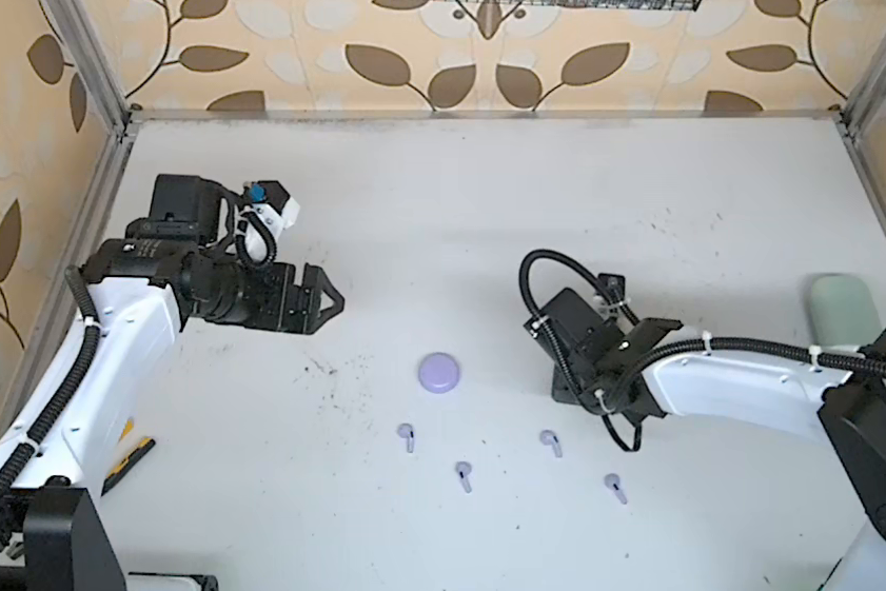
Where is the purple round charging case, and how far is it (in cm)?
(438, 372), 94.1 cm
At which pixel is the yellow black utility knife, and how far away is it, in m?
(149, 442), 0.892 m
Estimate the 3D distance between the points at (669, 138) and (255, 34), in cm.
65.2
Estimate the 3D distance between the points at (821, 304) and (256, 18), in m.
0.859
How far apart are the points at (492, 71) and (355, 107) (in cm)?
22.9
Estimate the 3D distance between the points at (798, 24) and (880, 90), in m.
0.191
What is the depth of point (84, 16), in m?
1.120
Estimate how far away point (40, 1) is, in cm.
106.7
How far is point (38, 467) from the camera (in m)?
0.439
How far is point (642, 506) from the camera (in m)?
0.853
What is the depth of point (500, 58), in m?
1.182
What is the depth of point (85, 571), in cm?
42.4
